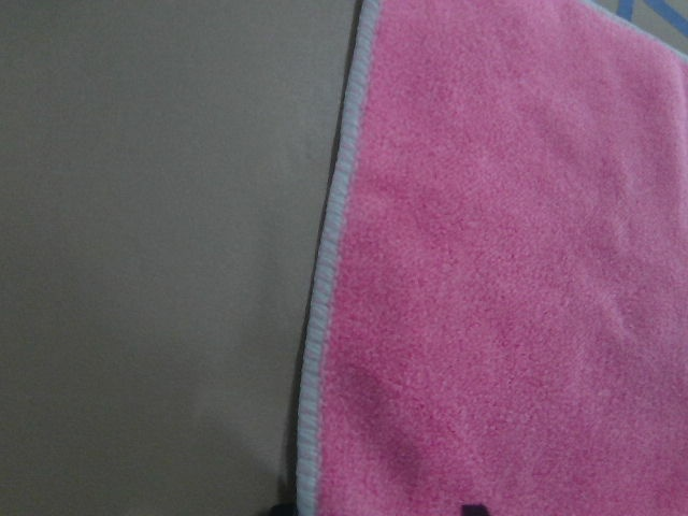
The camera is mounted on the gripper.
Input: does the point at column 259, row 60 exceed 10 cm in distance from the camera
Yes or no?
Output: Yes.
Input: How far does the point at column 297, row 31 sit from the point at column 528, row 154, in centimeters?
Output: Roughly 10.5 cm.
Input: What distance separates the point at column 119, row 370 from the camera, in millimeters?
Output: The depth is 141 mm.
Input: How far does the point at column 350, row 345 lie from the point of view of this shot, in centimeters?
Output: It's about 16.8 cm away.
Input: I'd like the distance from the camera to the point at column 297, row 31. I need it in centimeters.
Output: Approximately 17.3 cm.
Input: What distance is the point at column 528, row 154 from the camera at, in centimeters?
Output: 20.7 cm, roughly.
